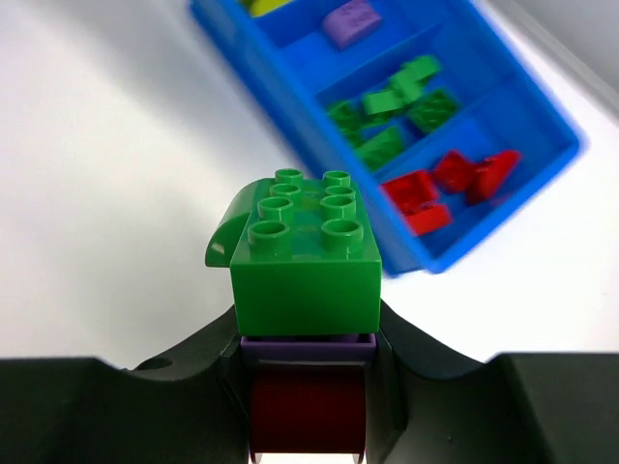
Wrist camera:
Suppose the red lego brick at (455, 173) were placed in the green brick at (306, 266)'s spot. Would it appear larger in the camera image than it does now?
yes
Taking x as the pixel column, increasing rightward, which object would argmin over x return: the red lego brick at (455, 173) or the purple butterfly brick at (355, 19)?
the purple butterfly brick
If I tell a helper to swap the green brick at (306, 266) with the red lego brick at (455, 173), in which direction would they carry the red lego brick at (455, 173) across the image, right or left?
left
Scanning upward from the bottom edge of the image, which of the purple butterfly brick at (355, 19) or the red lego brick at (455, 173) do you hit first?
the red lego brick
